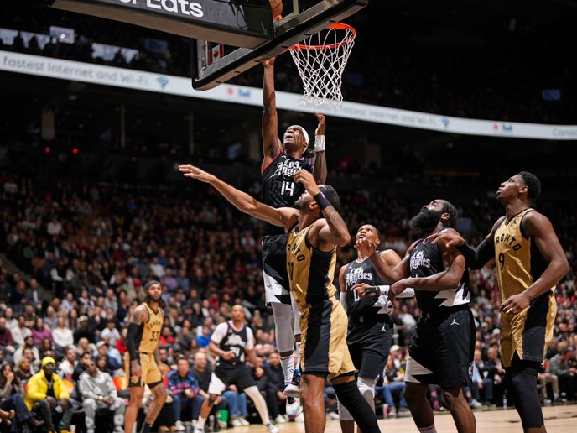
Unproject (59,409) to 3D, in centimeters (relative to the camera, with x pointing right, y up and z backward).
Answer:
(-356, -300, -1149)

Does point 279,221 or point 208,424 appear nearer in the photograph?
point 279,221

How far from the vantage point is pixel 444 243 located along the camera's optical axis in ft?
18.8

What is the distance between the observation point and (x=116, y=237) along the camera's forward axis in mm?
20666

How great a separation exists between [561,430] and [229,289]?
11.8 m

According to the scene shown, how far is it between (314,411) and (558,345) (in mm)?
13133

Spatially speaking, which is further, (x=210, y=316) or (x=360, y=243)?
(x=210, y=316)

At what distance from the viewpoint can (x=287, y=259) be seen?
5.81m

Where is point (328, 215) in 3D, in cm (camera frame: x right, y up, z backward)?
(28, 1, -513)

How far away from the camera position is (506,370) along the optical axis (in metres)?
5.32

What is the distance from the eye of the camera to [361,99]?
2731 centimetres

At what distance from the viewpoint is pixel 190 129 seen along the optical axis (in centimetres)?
2833

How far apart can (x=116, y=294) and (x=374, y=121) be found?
12.7m

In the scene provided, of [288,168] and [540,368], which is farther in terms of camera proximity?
[288,168]

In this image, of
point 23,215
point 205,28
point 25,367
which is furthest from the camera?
point 23,215

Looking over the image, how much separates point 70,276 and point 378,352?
1231 cm

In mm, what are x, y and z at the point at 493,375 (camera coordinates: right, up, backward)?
(4486, -3477, -16222)

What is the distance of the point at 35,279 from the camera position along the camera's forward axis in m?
17.5

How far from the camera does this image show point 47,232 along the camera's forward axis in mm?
19565

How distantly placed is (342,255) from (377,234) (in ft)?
55.2

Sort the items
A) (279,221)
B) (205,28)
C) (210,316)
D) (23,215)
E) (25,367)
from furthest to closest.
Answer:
(23,215) > (210,316) > (25,367) > (279,221) > (205,28)

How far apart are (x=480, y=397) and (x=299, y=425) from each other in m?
5.31

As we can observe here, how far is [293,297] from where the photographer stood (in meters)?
5.89
